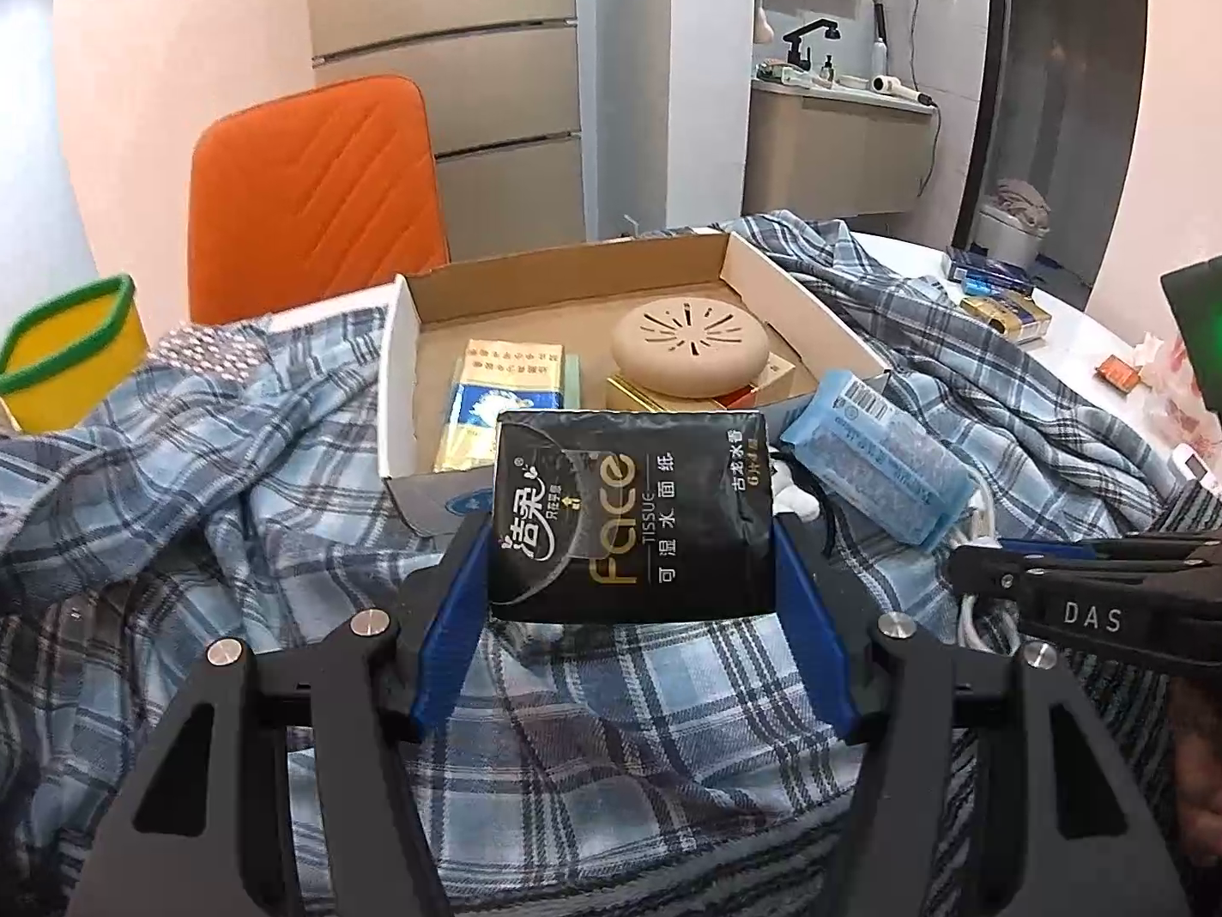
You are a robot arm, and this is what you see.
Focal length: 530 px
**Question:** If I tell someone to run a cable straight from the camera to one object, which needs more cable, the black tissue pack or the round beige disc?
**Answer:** The round beige disc

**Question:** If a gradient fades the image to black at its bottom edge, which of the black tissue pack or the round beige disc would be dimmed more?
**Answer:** The black tissue pack

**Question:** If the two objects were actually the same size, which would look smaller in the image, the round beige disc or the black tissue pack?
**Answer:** The round beige disc

